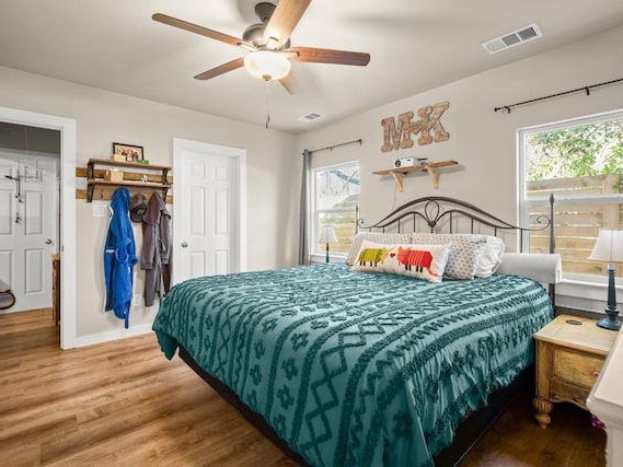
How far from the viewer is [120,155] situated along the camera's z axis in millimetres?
3531

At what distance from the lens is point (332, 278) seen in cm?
256

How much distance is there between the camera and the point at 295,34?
2.39 meters

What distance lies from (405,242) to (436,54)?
5.12 ft

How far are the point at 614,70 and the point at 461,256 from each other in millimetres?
1649

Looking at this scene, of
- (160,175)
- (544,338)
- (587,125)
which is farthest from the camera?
(160,175)

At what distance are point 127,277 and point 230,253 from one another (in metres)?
1.31

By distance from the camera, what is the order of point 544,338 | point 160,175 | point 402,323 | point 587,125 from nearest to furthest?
1. point 402,323
2. point 544,338
3. point 587,125
4. point 160,175

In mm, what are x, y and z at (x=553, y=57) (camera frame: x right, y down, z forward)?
(1876, -1366, 2597)

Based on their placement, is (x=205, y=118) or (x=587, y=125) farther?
(x=205, y=118)

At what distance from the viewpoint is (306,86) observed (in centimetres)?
329

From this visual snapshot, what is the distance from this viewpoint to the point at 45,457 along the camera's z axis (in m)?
1.72

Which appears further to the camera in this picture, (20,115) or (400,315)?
(20,115)

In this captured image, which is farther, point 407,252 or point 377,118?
point 377,118

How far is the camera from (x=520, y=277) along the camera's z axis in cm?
251

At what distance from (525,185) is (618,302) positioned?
3.52 ft

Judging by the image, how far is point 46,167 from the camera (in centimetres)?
485

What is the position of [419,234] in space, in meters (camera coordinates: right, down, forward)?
(0.97, 0.01, 3.01)

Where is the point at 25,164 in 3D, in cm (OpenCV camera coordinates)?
(-387, -93, 467)

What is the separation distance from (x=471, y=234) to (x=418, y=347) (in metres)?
1.99

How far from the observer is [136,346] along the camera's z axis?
3341mm

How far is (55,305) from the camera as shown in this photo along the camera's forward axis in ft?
12.5

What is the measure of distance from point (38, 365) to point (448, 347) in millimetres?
3266
